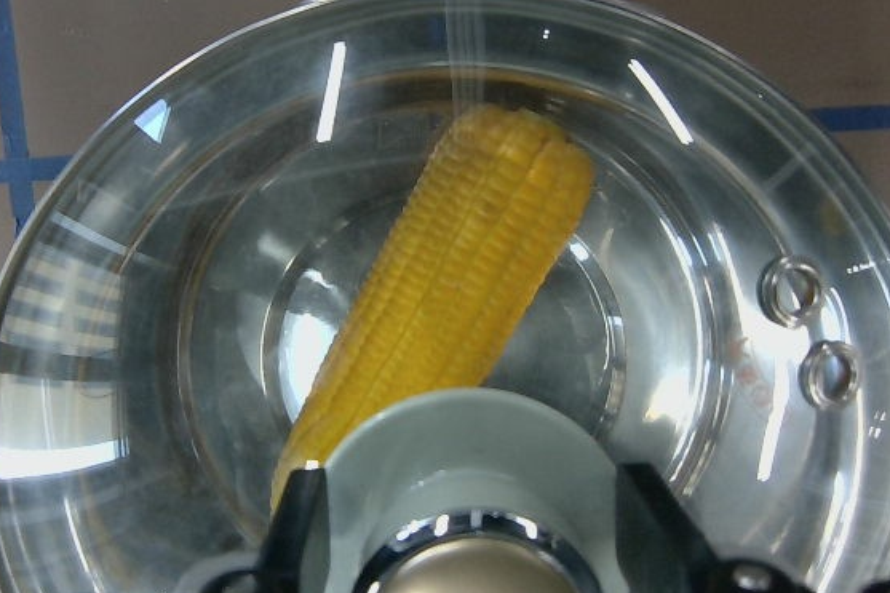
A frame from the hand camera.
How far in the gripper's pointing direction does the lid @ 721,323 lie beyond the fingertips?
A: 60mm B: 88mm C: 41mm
B
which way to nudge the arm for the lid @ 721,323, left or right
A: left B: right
B
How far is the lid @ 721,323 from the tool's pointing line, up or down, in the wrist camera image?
19mm up.
